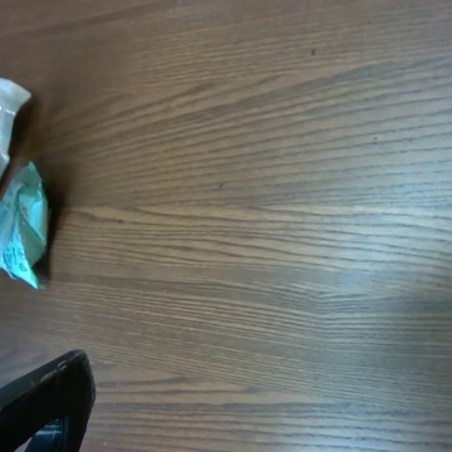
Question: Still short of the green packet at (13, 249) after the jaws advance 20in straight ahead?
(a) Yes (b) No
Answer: (b) No

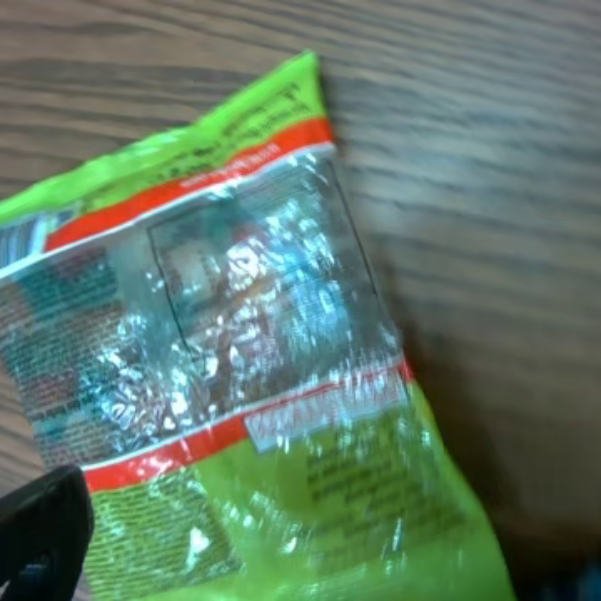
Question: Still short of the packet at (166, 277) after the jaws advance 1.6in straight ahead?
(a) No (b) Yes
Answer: (b) Yes

